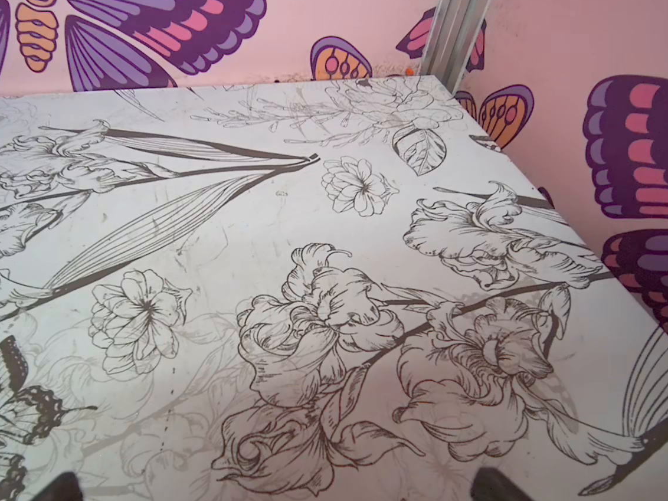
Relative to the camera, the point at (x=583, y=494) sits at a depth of 19 cm.
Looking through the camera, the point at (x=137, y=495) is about 15 cm away.
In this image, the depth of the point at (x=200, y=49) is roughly 39 cm.
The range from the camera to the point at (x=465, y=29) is 45 cm.
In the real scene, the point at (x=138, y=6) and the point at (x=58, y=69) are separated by 10 cm, point to point.
